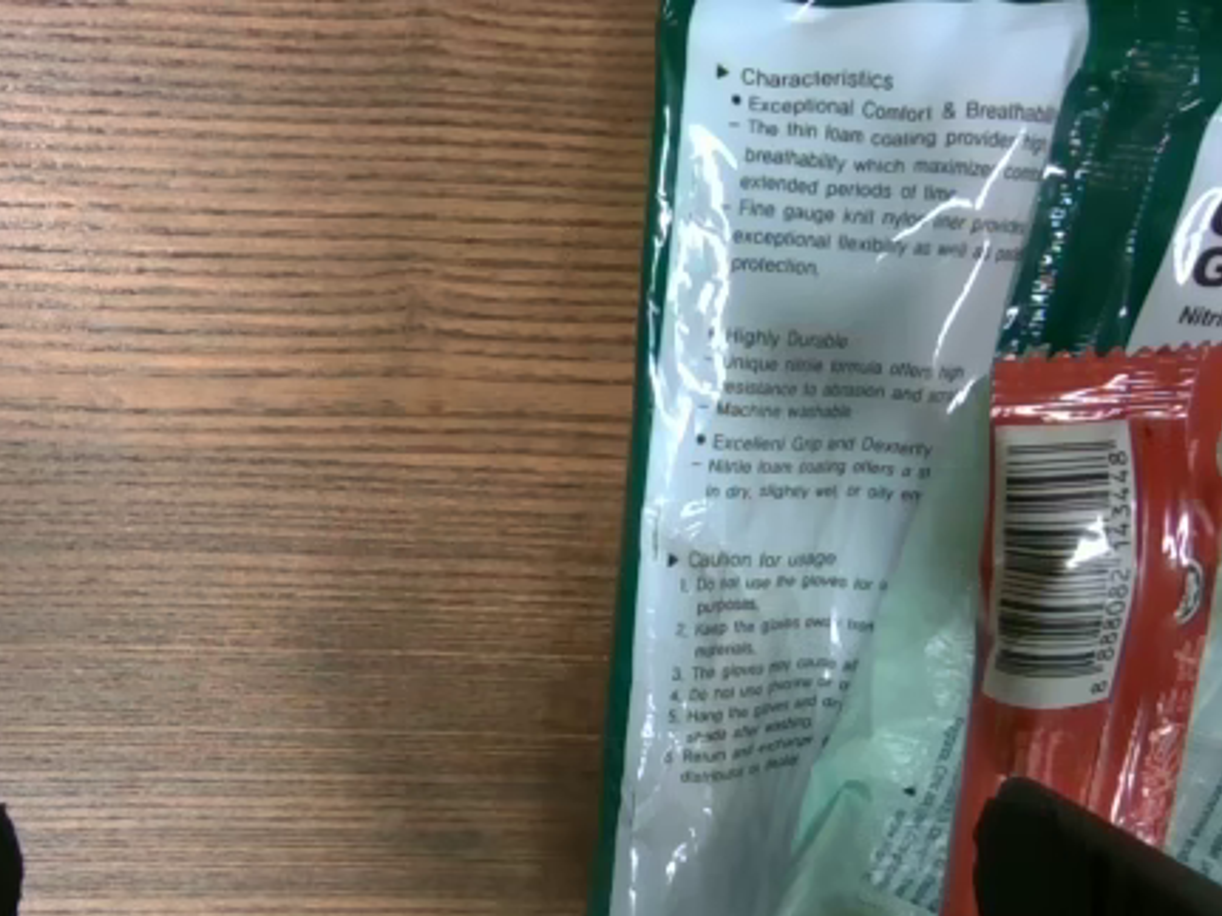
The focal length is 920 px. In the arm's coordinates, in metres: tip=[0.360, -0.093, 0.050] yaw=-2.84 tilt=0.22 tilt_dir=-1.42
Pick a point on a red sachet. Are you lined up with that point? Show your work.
Red sachet: at (1092, 596)
Spot straight below the gripper: (480, 635)
Error right in the picture ≈ 0.065 m
Error up in the picture ≈ 0.024 m
Picture right, in the arm's axes = (cos(yaw), sin(yaw)) = (cos(-2.84), sin(-2.84)) = (-0.955, -0.297)
Picture up, in the arm's axes = (-sin(yaw), cos(yaw)) = (0.297, -0.955)
Move = error right * picture right + error up * picture up = 0.065 * (-0.955, -0.297) + 0.024 * (0.297, -0.955) = (-0.055, -0.042) m
Target = tip + move = (0.360, -0.093) + (-0.055, -0.042) = (0.305, -0.135) m
Length of the move = sqrt((-0.055)^2 + (-0.042)^2) = 0.069 m
Lined up (within 0.02 m)? 0.069 >= 0.02, so no
